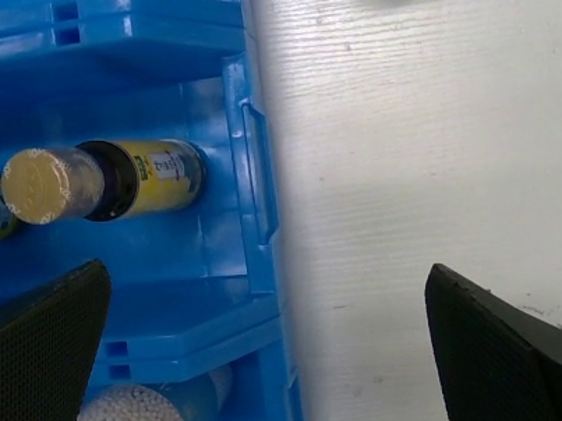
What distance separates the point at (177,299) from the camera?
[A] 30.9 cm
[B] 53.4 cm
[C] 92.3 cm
A
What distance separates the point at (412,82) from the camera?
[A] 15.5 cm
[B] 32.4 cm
B
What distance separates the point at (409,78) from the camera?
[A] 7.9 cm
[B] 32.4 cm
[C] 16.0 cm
B
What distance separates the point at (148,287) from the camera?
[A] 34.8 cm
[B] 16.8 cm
A
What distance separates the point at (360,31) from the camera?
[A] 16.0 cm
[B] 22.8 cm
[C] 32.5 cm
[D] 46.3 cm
C
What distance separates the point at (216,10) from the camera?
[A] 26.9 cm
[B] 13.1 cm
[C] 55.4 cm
A
